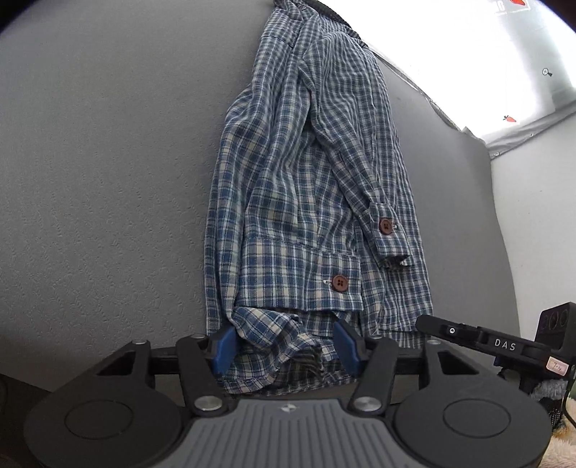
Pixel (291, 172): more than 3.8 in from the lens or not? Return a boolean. True
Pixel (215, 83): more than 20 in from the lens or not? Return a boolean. False
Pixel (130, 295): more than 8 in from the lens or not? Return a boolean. False
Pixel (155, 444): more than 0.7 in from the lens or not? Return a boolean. True
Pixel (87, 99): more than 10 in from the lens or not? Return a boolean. False
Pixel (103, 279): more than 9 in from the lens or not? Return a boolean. False
